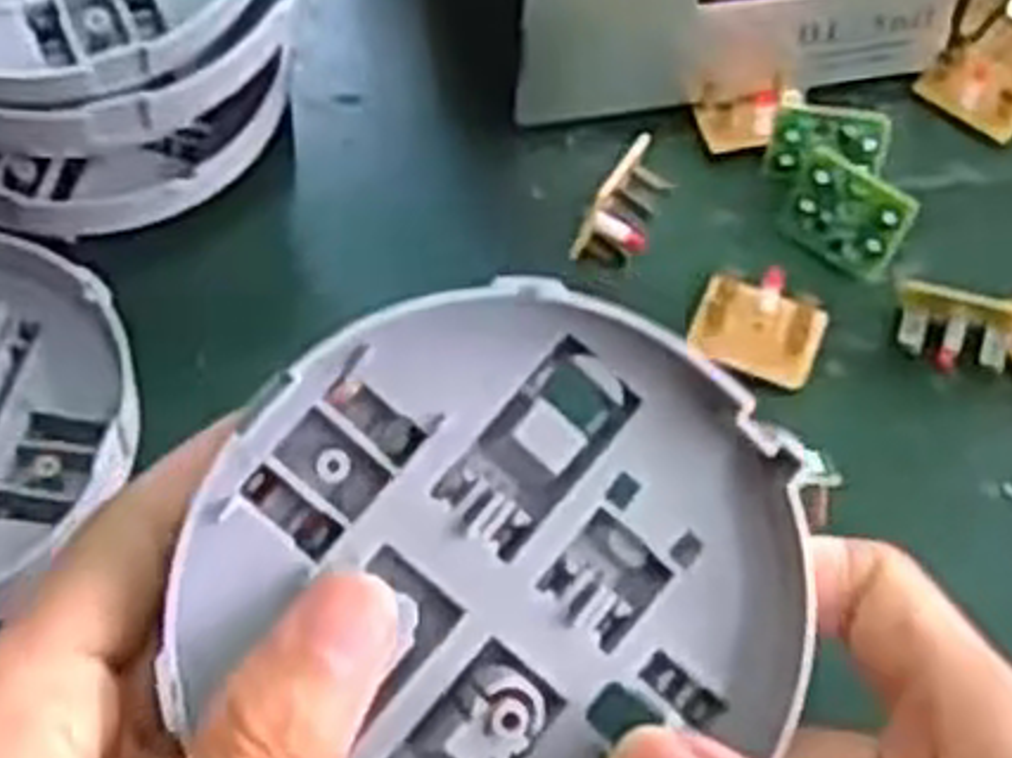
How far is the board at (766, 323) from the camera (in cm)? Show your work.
Endpoints: (699, 299), (821, 348)
Real span: about 3.2 cm
Span in pixels = sqrt((821 - 699)^2 + (348 - 299)^2) = 131 px
Focal length: about 1670 px
Depth = focal length * real span / span in pixels = 1670 * 3.2 / 131 = 40.8 cm
